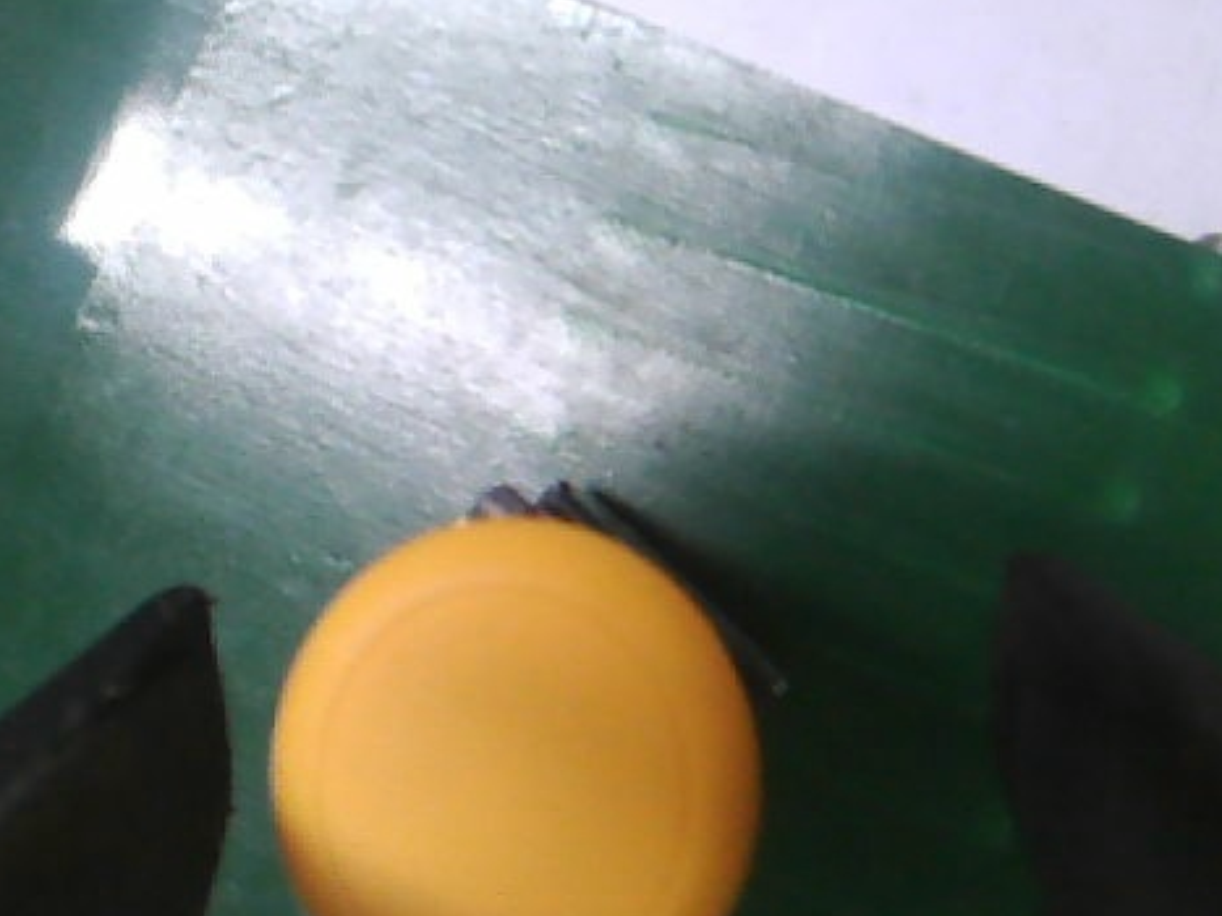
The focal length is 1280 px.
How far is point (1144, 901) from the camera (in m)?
0.090
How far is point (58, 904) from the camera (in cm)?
8.4
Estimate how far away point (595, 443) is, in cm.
17.1
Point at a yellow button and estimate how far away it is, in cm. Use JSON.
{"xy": [516, 749], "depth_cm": 9.9}
